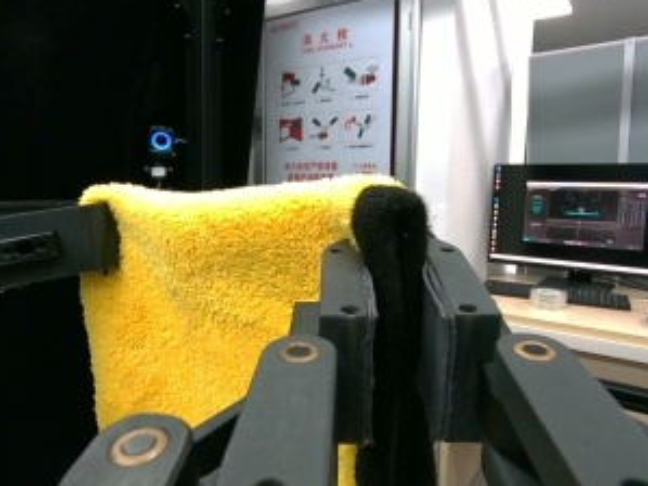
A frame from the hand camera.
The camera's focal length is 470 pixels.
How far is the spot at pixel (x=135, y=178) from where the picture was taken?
Around 1475 millimeters
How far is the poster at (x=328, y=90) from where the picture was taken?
Around 1534 millimeters
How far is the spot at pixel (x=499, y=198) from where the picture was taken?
Around 1696 millimeters
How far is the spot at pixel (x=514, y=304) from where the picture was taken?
Around 1393 millimeters
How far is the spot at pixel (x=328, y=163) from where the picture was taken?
Around 1567 millimeters
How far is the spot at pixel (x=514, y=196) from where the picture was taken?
Around 1664 millimeters
